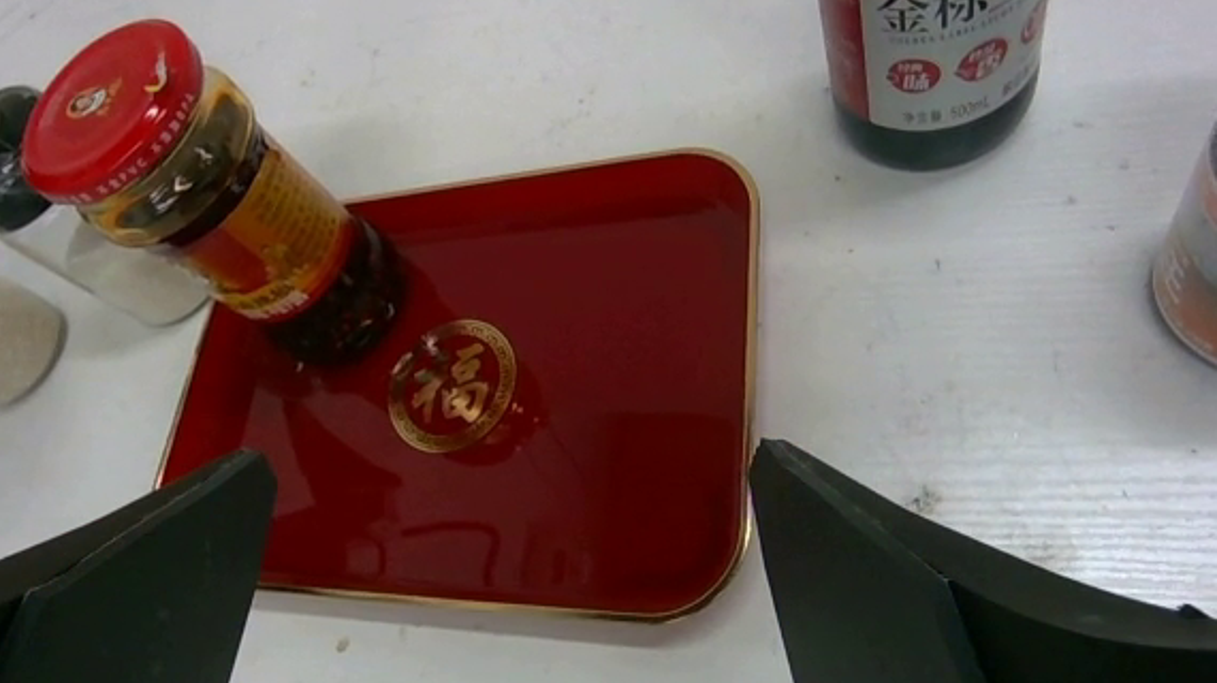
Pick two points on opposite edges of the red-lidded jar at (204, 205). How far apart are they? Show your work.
Actual span ≈ 14.3 cm
Edges: (65, 66), (355, 356)
Apparent span = √((355 - 65)² + (356 - 66)²) = 410 px
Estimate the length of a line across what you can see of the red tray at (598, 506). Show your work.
Actual span ≈ 16.5 cm
Edges: (451, 602), (465, 184)
Apparent span = √((465 - 451)² + (602 - 184)²) = 418 px
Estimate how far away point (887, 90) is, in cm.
25.6
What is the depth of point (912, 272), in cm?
27.6
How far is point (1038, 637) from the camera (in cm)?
6.5
